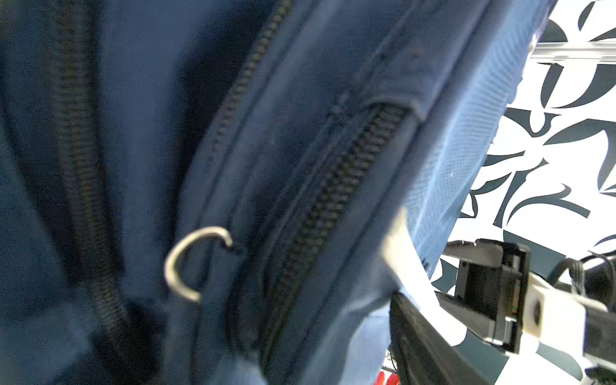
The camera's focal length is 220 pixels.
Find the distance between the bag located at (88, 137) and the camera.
The distance between the lens and the bag is 0.054 m.

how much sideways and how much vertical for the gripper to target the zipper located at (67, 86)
Aiming the tool tip at the zipper located at (67, 86) without moving forward requires 0.057 m left and 0.084 m up.

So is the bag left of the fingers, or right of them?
In this image, the bag sits on the gripper's left.

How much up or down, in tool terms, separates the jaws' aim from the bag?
In the gripper's frame, the bag sits relative to its pointing line, up or down, at 0.074 m up.

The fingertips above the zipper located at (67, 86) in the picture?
No.

